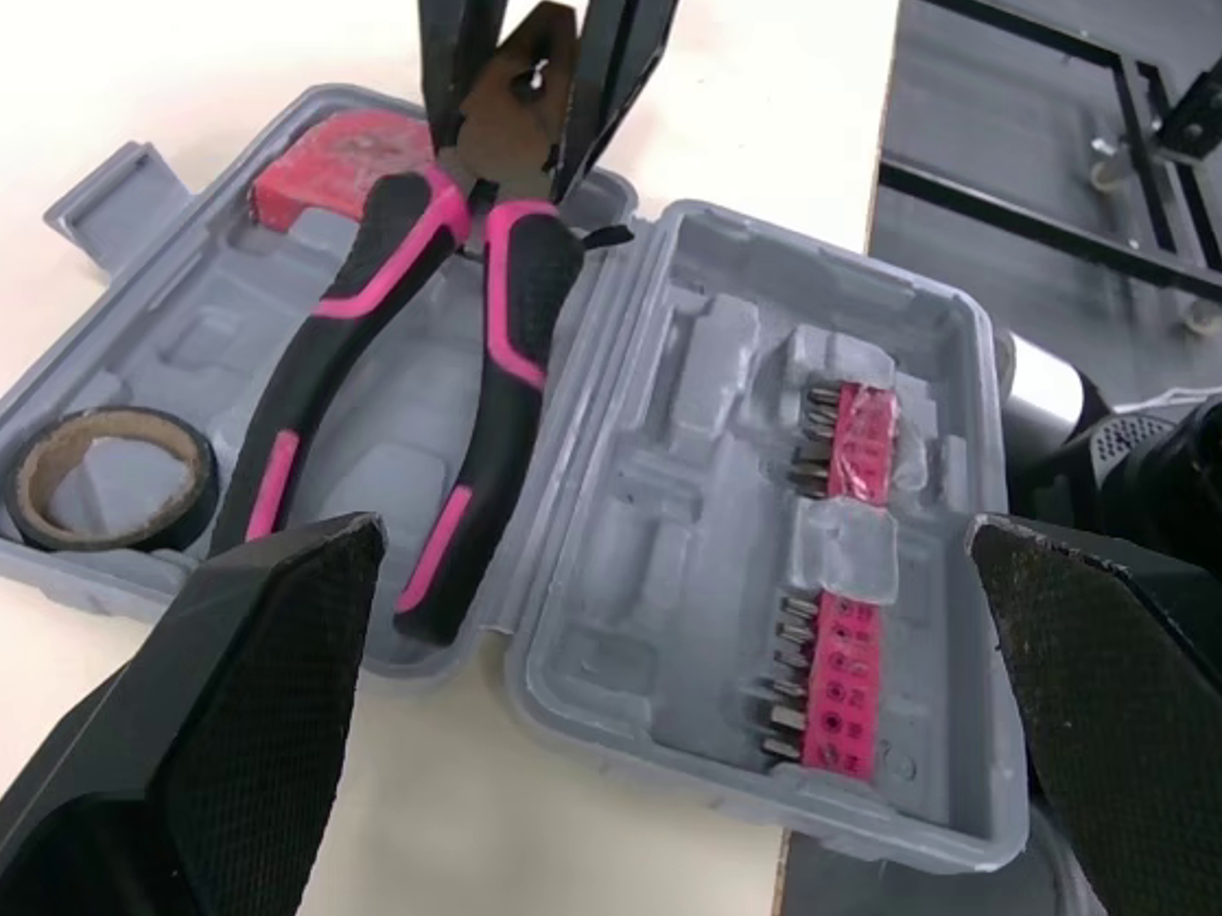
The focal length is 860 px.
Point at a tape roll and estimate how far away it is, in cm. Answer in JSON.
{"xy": [57, 449], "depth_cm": 20.1}
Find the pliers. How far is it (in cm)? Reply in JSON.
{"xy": [523, 114], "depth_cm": 20.1}
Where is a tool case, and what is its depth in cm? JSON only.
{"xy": [654, 547], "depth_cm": 22.1}
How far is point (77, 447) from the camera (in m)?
0.204
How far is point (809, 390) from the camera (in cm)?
26.5
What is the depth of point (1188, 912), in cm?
6.5
